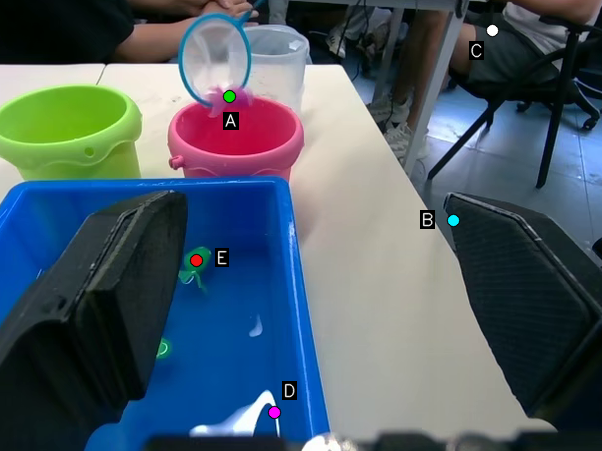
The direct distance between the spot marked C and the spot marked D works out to 56.7 inches.
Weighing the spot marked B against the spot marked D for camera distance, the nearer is the spot marked B.
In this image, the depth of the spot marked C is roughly 49.9 inches.
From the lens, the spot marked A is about 12.4 inches away.
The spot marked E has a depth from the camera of 10.9 inches.
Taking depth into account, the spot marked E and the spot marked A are 5.4 inches apart.
